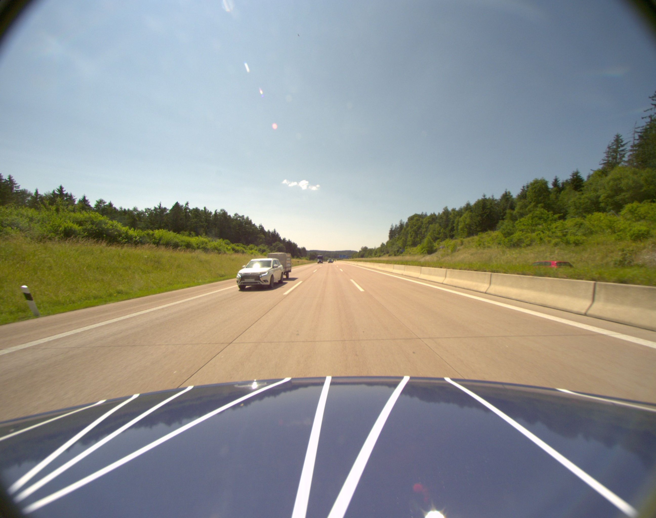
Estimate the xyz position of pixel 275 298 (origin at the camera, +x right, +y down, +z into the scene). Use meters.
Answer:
(-2.34, 1.59, 10.00)

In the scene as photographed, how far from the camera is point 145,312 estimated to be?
26.2ft

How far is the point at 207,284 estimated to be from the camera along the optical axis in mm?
16567

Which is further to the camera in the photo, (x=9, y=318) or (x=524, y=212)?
(x=524, y=212)

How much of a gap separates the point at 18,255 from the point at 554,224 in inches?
2442

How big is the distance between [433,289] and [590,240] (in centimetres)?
3663

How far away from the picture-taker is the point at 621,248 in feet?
85.2

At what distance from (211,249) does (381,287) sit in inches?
1350

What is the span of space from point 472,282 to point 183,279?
20000 millimetres

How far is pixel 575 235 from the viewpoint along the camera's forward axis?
3516cm

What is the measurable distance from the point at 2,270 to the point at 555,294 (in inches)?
828

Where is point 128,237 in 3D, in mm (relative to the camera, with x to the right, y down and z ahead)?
(-19982, -2435, 22907)

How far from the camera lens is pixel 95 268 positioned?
45.8ft

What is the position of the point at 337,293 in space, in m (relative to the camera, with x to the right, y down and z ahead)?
(0.41, 1.51, 11.04)

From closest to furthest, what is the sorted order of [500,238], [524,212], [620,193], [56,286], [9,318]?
[9,318] < [56,286] < [620,193] < [500,238] < [524,212]

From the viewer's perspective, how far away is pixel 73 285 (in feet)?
37.3

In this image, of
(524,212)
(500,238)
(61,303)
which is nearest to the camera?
(61,303)

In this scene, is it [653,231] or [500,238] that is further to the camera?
[500,238]

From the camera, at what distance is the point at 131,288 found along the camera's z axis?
13905 millimetres

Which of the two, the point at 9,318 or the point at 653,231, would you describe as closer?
the point at 9,318

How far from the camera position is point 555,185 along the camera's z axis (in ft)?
223

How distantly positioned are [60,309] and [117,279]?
19.8ft

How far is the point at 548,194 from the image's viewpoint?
174ft
